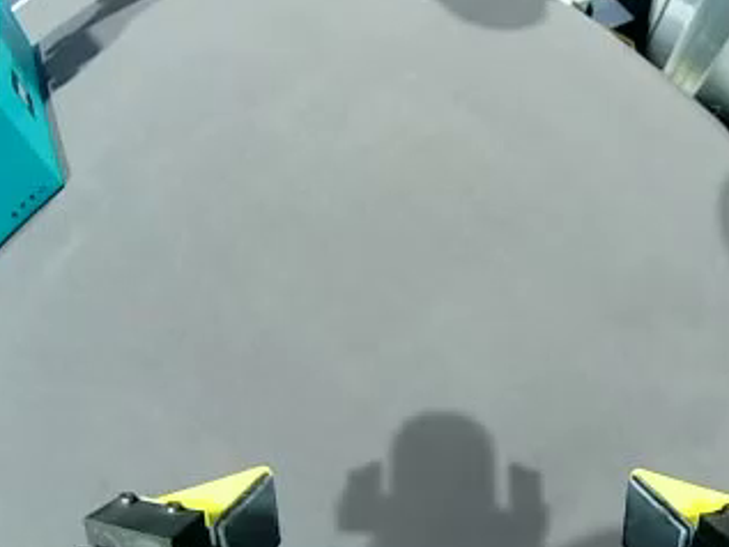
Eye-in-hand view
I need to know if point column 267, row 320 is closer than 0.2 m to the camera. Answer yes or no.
No
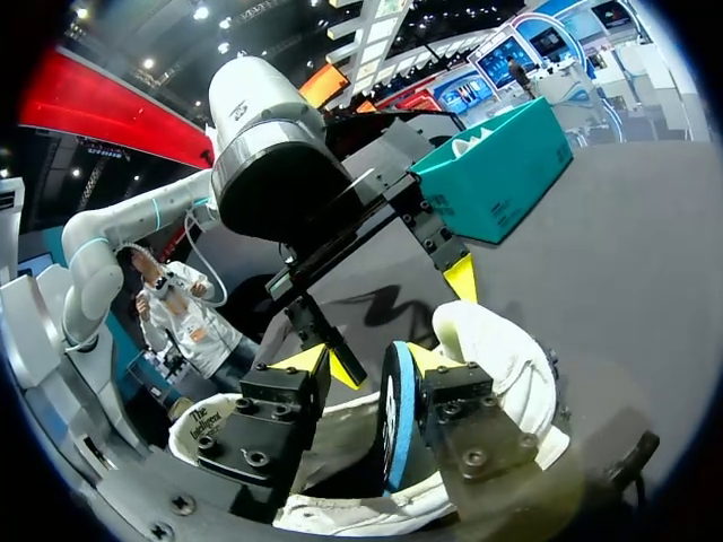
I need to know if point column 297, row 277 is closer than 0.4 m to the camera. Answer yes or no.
Yes
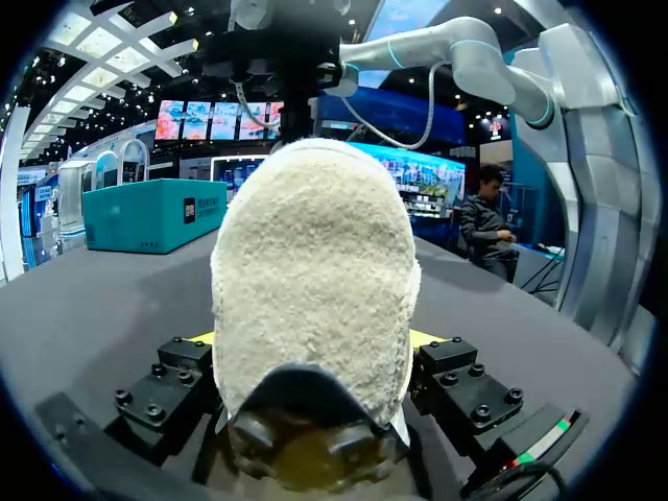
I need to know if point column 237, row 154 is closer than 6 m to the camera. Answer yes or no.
Yes
